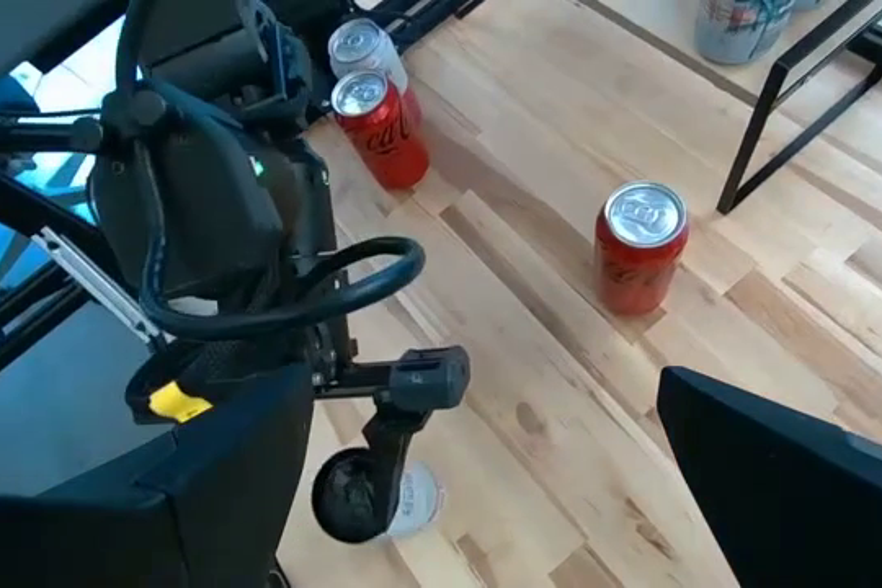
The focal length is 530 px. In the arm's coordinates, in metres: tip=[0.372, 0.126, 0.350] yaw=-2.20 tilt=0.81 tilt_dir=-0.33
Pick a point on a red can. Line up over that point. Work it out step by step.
Red can: pixel (641, 222)
Going straight down, the gripper lands at: (592, 483)
Offset right in the picture ≈ 0.055 m
Offset up in the picture ≈ 0.164 m
Picture right, in the arm's axes = (cos(yaw), sin(yaw)) = (cos(-2.20), sin(-2.20)) = (-0.589, -0.808)
Picture up, in the arm's axes = (-sin(yaw), cos(yaw)) = (0.808, -0.589)
Move = offset right × picture right + offset up × picture up = 0.055 × (-0.589, -0.808) + 0.164 × (0.808, -0.589) = (0.100, -0.141) m
Target = tip + move = (0.372, 0.126) + (0.100, -0.141) = (0.472, -0.015) m
Distance to move = √(0.100² + (-0.141)²) = 0.173 m
Lined up already (within 0.02 m)? 0.173 ≥ 0.02, so no
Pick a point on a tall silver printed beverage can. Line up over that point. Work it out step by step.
Tall silver printed beverage can: pixel (742, 25)
Going straight down, the gripper lands at: (592, 483)
Offset right in the picture ≈ 0.129 m
Offset up in the picture ≈ 0.265 m
Picture right, in the arm's axes = (cos(yaw), sin(yaw)) = (cos(-2.20), sin(-2.20)) = (-0.589, -0.808)
Picture up, in the arm's axes = (-sin(yaw), cos(yaw)) = (0.808, -0.589)
Move = offset right × picture right + offset up × picture up = 0.129 × (-0.589, -0.808) + 0.265 × (0.808, -0.589) = (0.138, -0.260) m
Target = tip + move = (0.372, 0.126) + (0.138, -0.260) = (0.510, -0.134) m
Distance to move = √(0.138² + (-0.260)²) = 0.294 m
Lined up already (within 0.02 m)? 0.294 ≥ 0.02, so no
